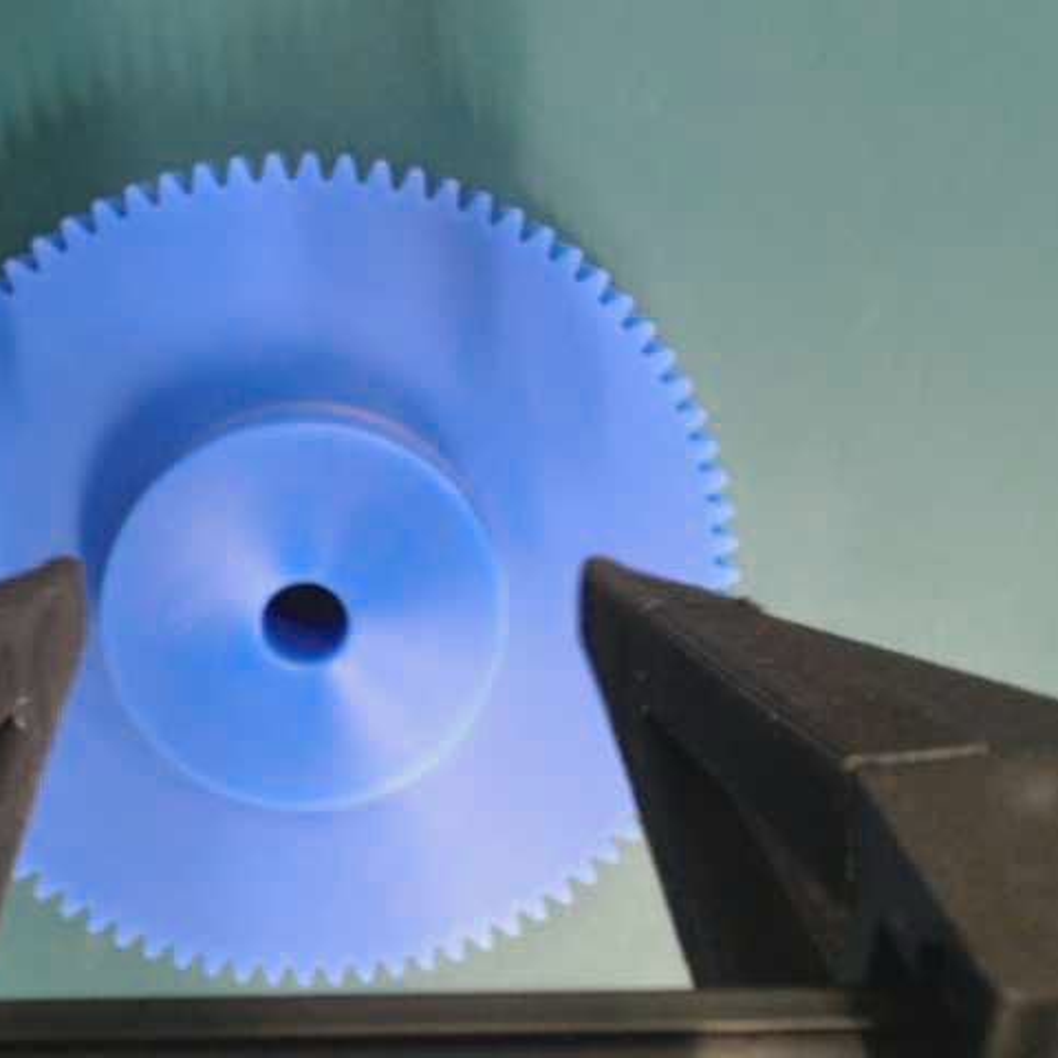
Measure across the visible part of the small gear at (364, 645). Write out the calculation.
True size ≈ 12.2 cm
Opposite edges: (122, 199), (518, 927)
Size in pixels = √((518 - 122)² + (927 - 199)²) = 829 px
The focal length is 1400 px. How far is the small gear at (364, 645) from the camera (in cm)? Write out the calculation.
Distance from the camera = focal length · true size / size in pixels = 1400 · 12.2 / 829 = 20.6 cm
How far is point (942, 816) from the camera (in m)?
0.090
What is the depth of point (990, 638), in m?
0.223
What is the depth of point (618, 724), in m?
0.153
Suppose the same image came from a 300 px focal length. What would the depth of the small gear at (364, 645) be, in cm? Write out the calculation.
Distance from the camera = focal length · true size / size in pixels = 300 · 12.2 / 829 = 4.4 cm
